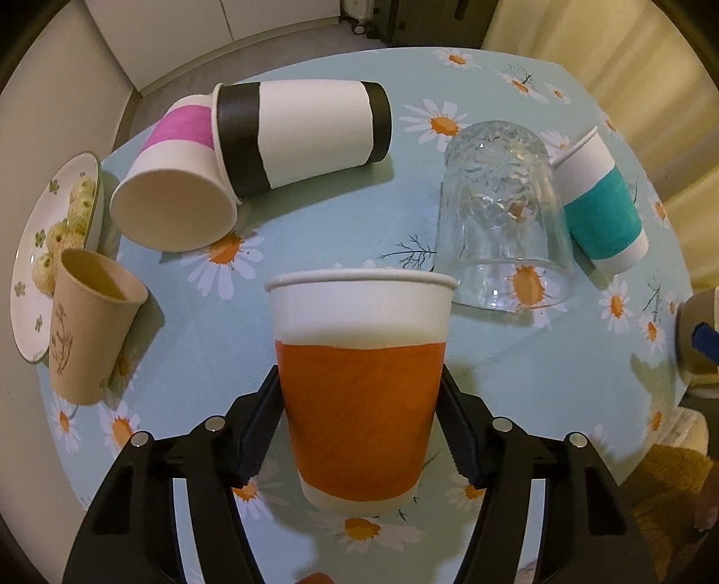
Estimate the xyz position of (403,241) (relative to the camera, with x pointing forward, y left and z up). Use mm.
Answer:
(161, -25, 35)

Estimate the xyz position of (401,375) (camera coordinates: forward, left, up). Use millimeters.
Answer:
(83, -12, -23)

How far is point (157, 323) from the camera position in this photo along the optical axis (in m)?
0.15

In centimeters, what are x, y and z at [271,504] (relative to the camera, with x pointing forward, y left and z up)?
(12.9, 5.5, -12.4)

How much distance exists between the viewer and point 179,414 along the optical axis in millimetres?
137

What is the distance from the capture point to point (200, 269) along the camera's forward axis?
0.15 m

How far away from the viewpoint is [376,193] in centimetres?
16.6

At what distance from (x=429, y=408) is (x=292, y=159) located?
0.13 meters

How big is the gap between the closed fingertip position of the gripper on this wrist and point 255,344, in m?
0.06

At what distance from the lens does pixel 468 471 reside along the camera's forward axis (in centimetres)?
6.8

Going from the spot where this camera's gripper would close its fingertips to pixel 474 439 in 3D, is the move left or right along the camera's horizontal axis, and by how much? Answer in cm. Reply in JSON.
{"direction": "right", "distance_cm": 3.4}

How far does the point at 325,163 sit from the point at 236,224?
69mm

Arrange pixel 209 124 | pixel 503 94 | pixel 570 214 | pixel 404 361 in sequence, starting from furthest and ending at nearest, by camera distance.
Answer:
1. pixel 503 94
2. pixel 570 214
3. pixel 209 124
4. pixel 404 361

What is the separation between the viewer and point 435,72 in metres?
0.20

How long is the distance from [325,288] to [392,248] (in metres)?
0.09

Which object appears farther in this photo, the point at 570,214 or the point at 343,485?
the point at 570,214

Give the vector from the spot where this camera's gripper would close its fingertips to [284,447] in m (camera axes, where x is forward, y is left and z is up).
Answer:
(0.007, 0.043, -0.048)

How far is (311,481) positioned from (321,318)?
0.219 feet

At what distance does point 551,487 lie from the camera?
5.6cm

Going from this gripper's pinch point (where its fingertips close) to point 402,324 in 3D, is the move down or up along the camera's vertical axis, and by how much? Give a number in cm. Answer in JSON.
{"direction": "up", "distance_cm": 2.8}

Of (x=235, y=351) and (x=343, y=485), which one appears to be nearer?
(x=343, y=485)

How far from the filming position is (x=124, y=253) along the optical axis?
155 millimetres

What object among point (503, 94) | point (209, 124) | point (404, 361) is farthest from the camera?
point (503, 94)

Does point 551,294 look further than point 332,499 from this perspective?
Yes

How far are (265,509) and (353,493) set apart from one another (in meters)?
0.09

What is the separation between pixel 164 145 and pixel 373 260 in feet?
0.44

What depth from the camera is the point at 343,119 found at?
0.12 meters
